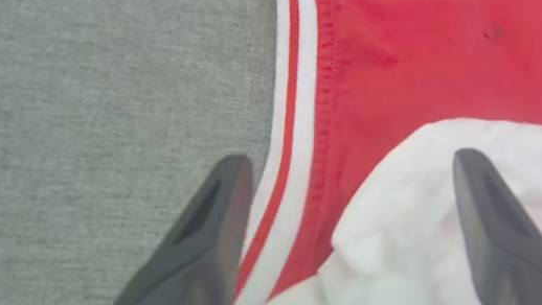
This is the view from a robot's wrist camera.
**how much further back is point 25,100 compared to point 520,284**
roughly 4.6in

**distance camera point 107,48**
roughly 7.8in

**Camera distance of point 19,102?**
roughly 7.3in

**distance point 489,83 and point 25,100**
roughly 6.5in

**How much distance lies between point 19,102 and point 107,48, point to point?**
roughly 1.3in

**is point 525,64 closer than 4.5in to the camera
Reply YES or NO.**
NO

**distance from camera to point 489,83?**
roughly 7.6in

